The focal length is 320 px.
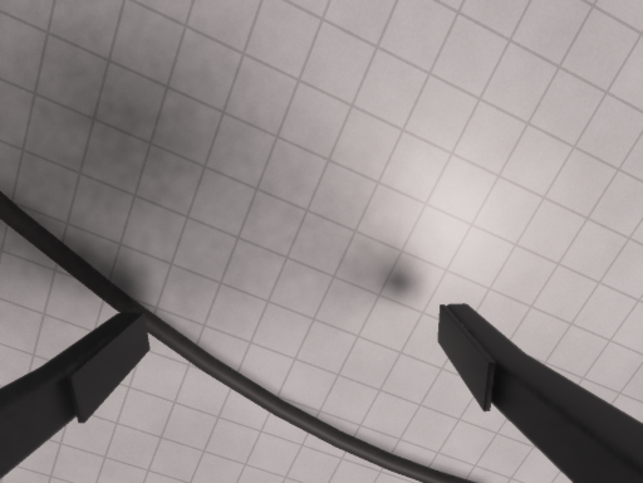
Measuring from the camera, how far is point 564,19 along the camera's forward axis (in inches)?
4.30

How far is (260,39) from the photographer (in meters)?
0.109

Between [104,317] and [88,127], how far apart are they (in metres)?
0.073

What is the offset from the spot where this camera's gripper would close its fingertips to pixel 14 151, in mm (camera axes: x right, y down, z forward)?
(-100, -61, 7)

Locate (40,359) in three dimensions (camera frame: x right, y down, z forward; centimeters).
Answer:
(-11.8, 4.9, 13.6)

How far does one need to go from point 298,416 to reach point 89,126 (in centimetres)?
13.8

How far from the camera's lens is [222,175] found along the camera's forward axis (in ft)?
0.391

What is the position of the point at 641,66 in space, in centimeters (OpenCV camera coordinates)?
(11.2, -6.1, 11.3)

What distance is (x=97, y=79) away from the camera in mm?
111

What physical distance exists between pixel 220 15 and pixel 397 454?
7.58 inches

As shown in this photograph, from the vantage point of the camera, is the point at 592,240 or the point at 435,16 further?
the point at 592,240

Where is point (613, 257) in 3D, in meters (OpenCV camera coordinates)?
(0.117, 0.006, 0.131)

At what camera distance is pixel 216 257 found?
0.416 ft

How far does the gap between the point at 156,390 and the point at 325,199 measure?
11.1cm

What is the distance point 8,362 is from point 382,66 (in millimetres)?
190

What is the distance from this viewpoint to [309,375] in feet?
0.462

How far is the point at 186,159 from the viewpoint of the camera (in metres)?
0.118

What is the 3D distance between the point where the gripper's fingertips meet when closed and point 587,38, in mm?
140

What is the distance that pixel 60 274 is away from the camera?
0.418 ft

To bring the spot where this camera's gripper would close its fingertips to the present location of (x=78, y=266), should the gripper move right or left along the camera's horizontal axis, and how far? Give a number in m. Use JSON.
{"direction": "left", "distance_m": 0.081}

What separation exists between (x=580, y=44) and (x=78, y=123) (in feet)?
0.577

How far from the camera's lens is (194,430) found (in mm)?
147
